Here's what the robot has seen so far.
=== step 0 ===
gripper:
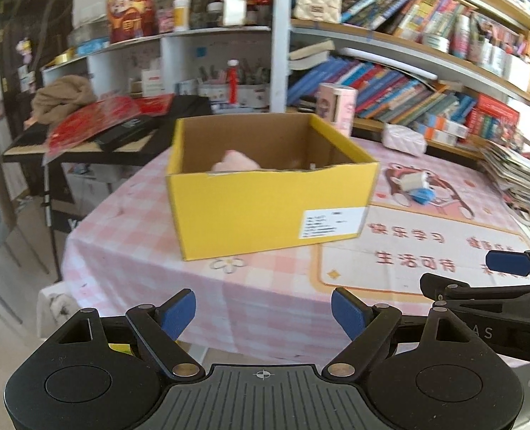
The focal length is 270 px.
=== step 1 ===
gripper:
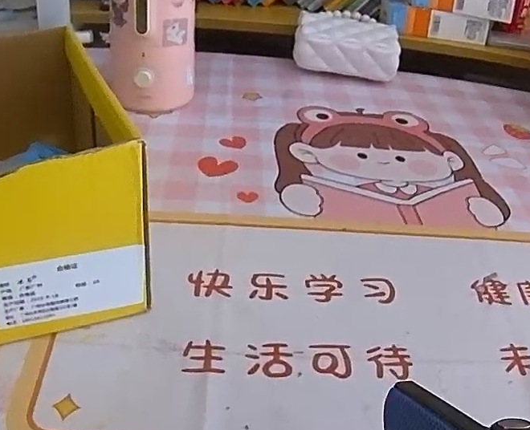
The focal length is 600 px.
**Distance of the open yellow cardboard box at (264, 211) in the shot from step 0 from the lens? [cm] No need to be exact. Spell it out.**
twenty-nine centimetres

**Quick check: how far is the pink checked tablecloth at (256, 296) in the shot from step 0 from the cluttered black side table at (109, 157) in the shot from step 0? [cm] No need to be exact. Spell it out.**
fifty-four centimetres

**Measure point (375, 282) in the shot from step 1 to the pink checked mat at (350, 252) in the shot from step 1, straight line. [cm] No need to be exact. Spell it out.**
three centimetres

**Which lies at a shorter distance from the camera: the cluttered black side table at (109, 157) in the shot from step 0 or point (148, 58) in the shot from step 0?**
the cluttered black side table at (109, 157) in the shot from step 0

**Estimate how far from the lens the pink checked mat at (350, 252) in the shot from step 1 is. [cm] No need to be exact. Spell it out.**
forty-two centimetres

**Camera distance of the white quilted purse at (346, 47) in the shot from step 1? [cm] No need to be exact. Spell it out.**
sixty-six centimetres

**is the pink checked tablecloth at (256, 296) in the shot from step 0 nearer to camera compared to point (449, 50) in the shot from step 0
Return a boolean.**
true

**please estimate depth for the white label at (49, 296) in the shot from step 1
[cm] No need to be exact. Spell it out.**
thirty-one centimetres

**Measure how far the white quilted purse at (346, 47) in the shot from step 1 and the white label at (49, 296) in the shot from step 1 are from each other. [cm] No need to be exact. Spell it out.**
forty-seven centimetres

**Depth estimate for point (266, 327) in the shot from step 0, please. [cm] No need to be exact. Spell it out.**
thirty-two centimetres

